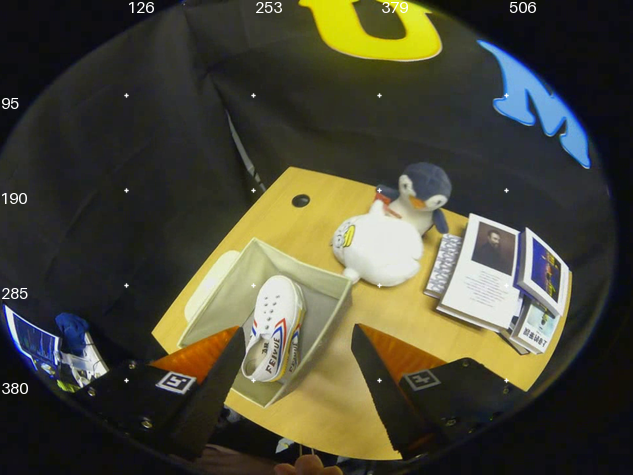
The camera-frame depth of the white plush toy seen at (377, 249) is 0.39 m.
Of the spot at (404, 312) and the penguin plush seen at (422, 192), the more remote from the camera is the spot at (404, 312).
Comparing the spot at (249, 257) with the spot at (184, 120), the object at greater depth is the spot at (184, 120).
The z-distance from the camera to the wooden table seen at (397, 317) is 0.41 m.
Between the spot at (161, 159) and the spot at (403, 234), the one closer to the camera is the spot at (403, 234).
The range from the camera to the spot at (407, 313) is 0.41 m.
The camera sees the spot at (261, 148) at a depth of 0.85 m.
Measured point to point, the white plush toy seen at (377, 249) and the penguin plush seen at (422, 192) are 0.15 m apart.
